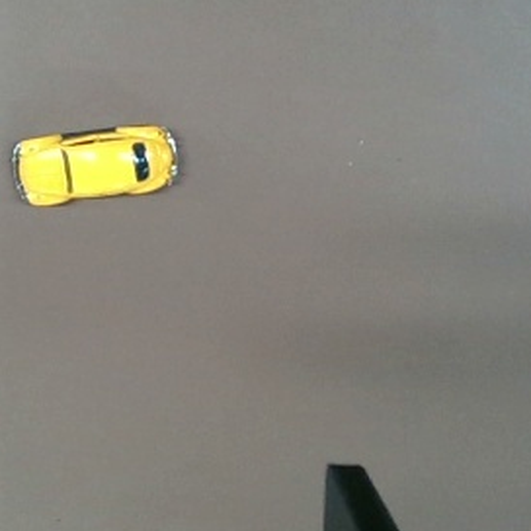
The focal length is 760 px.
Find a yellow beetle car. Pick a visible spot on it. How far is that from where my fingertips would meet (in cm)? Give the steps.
Where the fingertips would meet: at (109, 481), depth ≈ 16.4 cm
Yellow beetle car: at (129, 159), depth ≈ 50.2 cm
Ahead = object depth - fingertip depth = 50.2 - 16.4 = 33.8 cm
Right of the fingertips ≈ -0.9 cm
Down from the fingertips ≈ -9.1 cm
Total distance = √(ahead² + right² + down²) = √(33.8² + (-0.9)² + (-9.1)²) = 35.0 cm
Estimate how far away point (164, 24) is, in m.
0.520
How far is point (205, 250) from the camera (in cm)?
54.5
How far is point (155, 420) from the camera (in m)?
0.568
